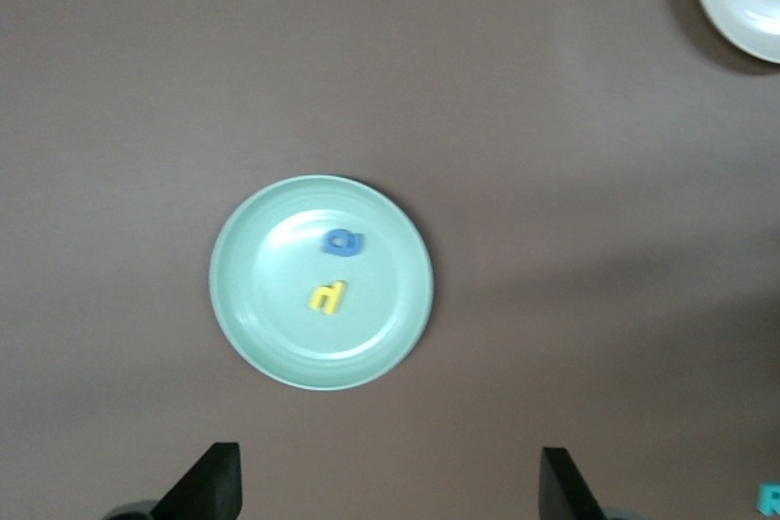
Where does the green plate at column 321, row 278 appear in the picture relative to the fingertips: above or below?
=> Above
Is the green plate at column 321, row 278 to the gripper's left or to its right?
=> left
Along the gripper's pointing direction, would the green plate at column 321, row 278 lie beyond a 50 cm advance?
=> No
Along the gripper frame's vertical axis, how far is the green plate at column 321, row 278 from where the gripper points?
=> 3.6 cm up
